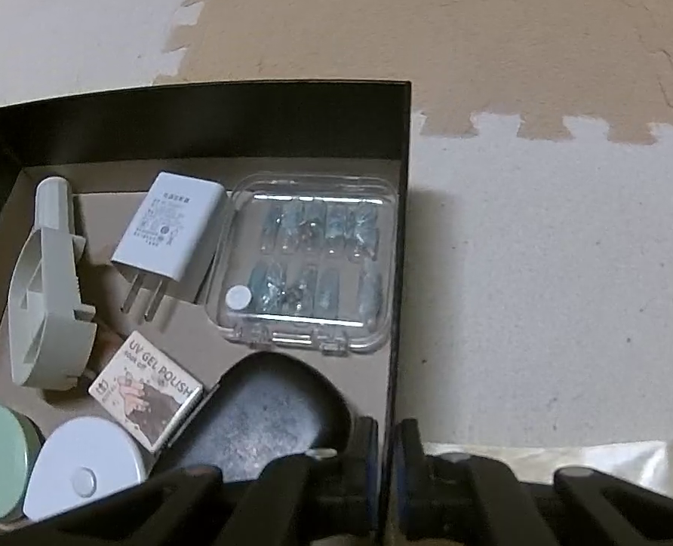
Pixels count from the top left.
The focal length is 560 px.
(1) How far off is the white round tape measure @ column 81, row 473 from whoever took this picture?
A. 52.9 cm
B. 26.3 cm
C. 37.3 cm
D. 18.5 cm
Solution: D. 18.5 cm
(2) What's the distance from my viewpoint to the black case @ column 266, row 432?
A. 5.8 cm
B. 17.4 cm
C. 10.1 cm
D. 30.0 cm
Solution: B. 17.4 cm
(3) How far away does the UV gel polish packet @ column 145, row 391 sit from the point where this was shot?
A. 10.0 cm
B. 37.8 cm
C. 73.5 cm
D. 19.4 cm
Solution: D. 19.4 cm
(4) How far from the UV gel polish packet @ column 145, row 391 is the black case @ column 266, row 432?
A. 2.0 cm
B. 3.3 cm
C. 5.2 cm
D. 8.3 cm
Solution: C. 5.2 cm
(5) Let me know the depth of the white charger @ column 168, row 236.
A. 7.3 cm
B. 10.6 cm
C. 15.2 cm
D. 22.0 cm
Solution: D. 22.0 cm
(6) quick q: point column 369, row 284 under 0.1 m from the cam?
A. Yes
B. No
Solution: B. No
